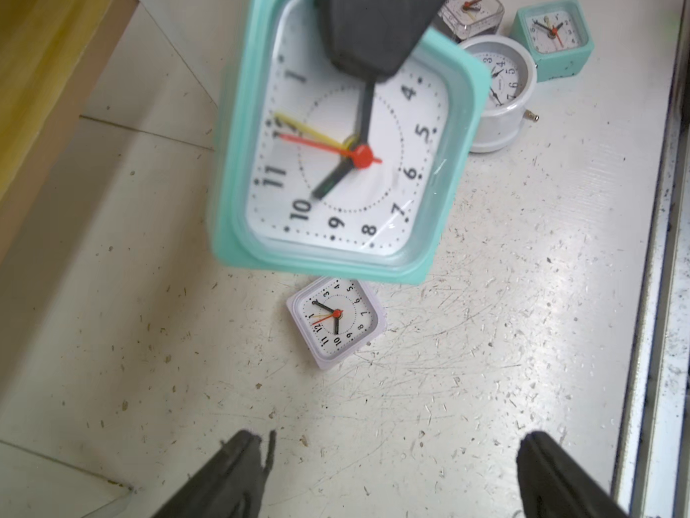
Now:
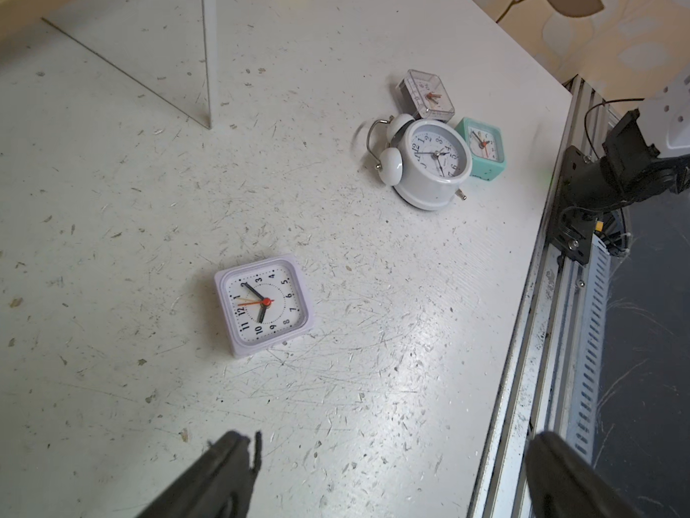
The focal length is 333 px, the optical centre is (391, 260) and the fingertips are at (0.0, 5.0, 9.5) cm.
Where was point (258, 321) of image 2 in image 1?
[335, 333]
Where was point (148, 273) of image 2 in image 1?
[244, 310]
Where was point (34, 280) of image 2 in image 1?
[173, 338]
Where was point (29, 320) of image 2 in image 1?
[179, 370]
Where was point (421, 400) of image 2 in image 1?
[527, 372]
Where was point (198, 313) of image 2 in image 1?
[289, 334]
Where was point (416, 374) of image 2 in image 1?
[517, 345]
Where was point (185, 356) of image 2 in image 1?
[289, 374]
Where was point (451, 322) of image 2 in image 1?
[551, 274]
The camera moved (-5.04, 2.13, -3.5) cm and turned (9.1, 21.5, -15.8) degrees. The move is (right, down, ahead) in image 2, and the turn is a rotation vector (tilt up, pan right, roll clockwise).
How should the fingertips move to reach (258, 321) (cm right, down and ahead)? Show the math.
Match in image 1: (335, 333)
Lens distortion: small
Without the rotation = (335, 333) rotated by (-9.1, -21.5, 15.8) degrees = (153, 366)
Parallax in x = 153 - 258 = -105 px
Pixels from centre = 153 - 391 = -238 px
Depth = (focal length * move right - pixels from centre * move ahead) / parallax = (333 * (-5.04) - (-238) * (-3.5)) / (-105) = (-1678.32 - 833) / (-105) = -2511.32 / (-105) = 23.9 cm
Right of the camera: about -9.5 cm
Down from the camera: about 4.1 cm
From the fingertips = (right, down, depth) - fingertips = (-9.5, 4.1, 23.9) - (0.0, 5.0, 9.5) = (-9.5, -0.9, 14.4) cm
Would closing now pinch that exact spot? no
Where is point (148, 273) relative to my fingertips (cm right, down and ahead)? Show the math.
Match in image 1: (244, 310)
Lens distortion: small
Without the rotation = (244, 310) rotated by (-9.1, -21.5, 15.8) degrees = (25, 312)
Parallax in x = 25 - 148 = -123 px
Pixels from centre = 25 - 391 = -366 px
Depth = (focal length * move right - pixels from centre * move ahead) / parallax = (333 * (-5.04) - (-366) * (-3.5)) / (-123) = (-1678.32 - 1281) / (-123) = -2959.32 / (-123) = 24.1 cm
Right of the camera = (x - centre x) * depth / focal length = (148 - 391) * 24.1 / 333 = -17.6 cm
Down from the camera = (y - centre y) * depth / focal length = (273 - 260) * 24.1 / 333 = 0.9 cm
From the fingertips = (right, down, depth) - fingertips = (-17.6, 0.9, 24.1) - (0.0, 5.0, 9.5) = (-17.6, -4.1, 14.6) cm
Would closing now pinch that exact spot? no
